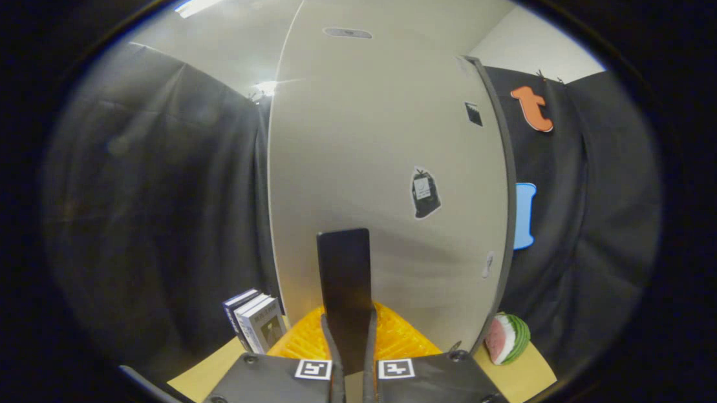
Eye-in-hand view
Input: Estimate depth: the spot at pixel column 247, row 264. Give it in millimetres.
Output: 834
Input: ok so the spot at pixel column 500, row 124 and the spot at pixel column 514, row 320, which one is further away from the camera in this shot
Output: spot at pixel column 514, row 320
Input: The spot at pixel column 237, row 315 — depth in millimetres?
Output: 439
Input: distance from camera to the spot at pixel column 248, row 278 in millimetres?
Output: 822
Input: How far is the spot at pixel column 276, row 301 from where the picture was taken in millimetres?
Output: 562
Input: Give the depth of the spot at pixel column 216, row 298 relative to the camera. Give it in millimetres.
Output: 627
